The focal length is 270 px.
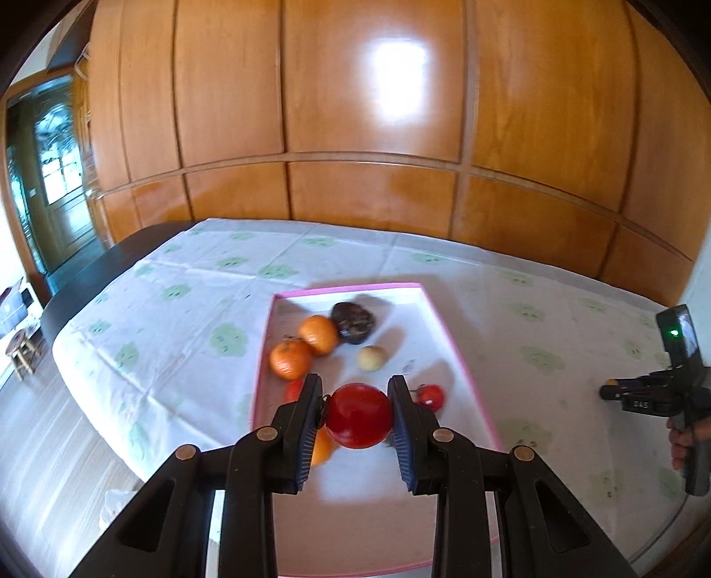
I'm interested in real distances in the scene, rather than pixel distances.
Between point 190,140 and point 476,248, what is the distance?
800 mm

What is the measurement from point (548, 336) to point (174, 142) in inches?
40.00

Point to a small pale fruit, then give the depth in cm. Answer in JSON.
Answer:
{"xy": [373, 357], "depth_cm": 26.0}

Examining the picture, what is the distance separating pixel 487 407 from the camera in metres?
0.238

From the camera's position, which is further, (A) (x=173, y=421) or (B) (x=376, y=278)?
(B) (x=376, y=278)

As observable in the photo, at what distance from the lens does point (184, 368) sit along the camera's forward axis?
27.1 cm

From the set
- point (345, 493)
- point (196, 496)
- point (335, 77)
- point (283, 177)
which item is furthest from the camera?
point (283, 177)

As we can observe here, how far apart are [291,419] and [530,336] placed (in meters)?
0.352

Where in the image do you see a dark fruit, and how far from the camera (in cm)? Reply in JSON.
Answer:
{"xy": [353, 316], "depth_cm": 29.7}

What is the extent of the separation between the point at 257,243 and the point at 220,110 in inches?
15.68

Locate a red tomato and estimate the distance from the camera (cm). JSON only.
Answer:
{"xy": [359, 416], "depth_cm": 10.0}

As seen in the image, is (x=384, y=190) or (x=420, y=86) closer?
(x=420, y=86)

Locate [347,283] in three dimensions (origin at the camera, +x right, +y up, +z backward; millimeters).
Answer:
(-9, 39, -400)

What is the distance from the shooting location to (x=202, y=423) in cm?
21.7

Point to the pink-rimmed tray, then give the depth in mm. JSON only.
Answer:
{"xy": [454, 354], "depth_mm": 254}

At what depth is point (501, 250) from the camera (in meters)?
0.520

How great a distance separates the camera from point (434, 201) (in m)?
0.511

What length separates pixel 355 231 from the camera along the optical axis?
55.5cm

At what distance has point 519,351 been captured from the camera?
0.297 m

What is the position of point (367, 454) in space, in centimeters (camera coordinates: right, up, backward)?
(1.2, -11.9, -20.2)

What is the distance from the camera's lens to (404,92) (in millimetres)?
388
